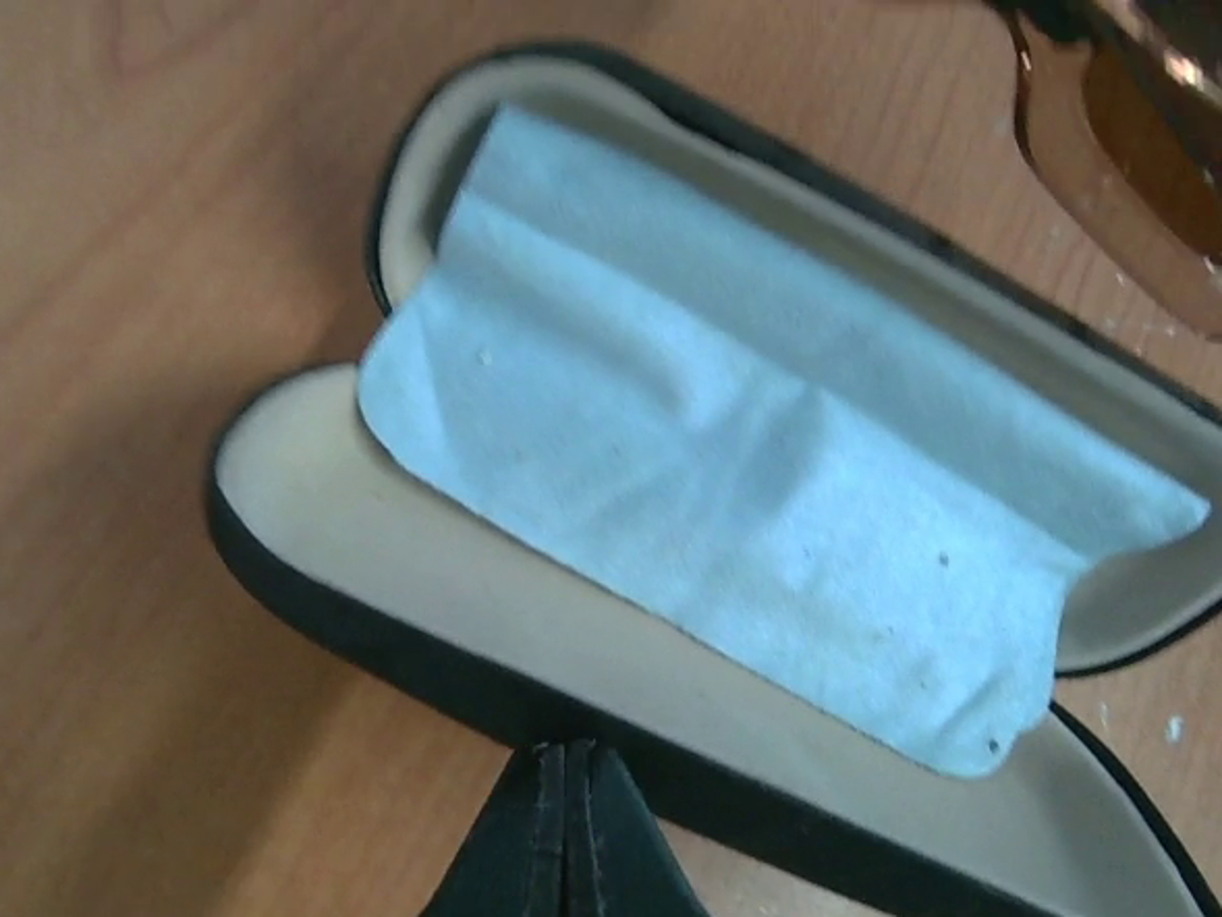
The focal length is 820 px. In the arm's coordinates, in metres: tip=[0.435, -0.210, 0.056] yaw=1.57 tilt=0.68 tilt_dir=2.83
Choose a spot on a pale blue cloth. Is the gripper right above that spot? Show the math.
Pale blue cloth: pixel (764, 561)
Spot straight below the gripper: (562, 797)
Error right in the picture: about 0.044 m
Error up in the picture: about 0.034 m
Picture right, in the arm's axes = (cos(yaw), sin(yaw)) = (cos(1.57), sin(1.57)) = (0.001, 1.000)
Picture up, in the arm's axes = (-sin(yaw), cos(yaw)) = (-1.000, 0.001)
Move = error right * picture right + error up * picture up = 0.044 * (0.001, 1.000) + 0.034 * (-1.000, 0.001) = (-0.034, 0.044) m
Goal = tip + move = (0.435, -0.210) + (-0.034, 0.044) = (0.401, -0.166) m
Distance to move = sqrt((-0.034)^2 + 0.044^2) = 0.056 m
Lined up (within 0.02 m)? 0.056 >= 0.02, so no
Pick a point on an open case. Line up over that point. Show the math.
Open case: pixel (376, 633)
Spot straight below the gripper: (562, 797)
Error right in the picture: about -0.022 m
Error up in the picture: about 0.019 m
Picture right, in the arm's axes = (cos(yaw), sin(yaw)) = (cos(1.57), sin(1.57)) = (0.001, 1.000)
Picture up, in the arm's axes = (-sin(yaw), cos(yaw)) = (-1.000, 0.001)
Move = error right * picture right + error up * picture up = -0.022 * (0.001, 1.000) + 0.019 * (-1.000, 0.001) = (-0.019, -0.022) m
Goal = tip + move = (0.435, -0.210) + (-0.019, -0.022) = (0.416, -0.232) m
Distance to move = sqrt((-0.019)^2 + (-0.022)^2) = 0.029 m
Already lined up (within 0.02 m)? 0.029 >= 0.02, so no
